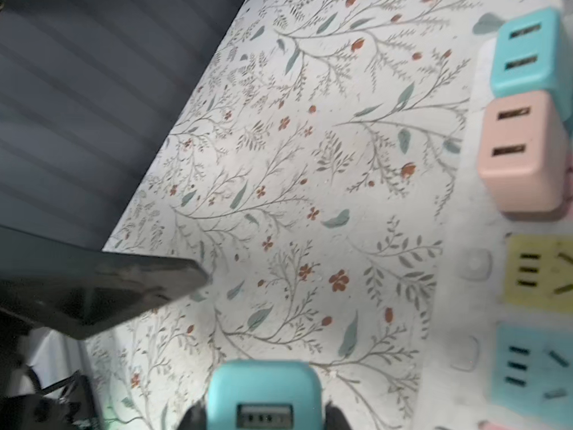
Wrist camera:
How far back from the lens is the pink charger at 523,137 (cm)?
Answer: ~16.1 cm
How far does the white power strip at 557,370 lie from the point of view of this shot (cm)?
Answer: ~15.9 cm
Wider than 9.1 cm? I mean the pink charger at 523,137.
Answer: no
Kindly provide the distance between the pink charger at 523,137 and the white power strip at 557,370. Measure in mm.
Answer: ~92 mm
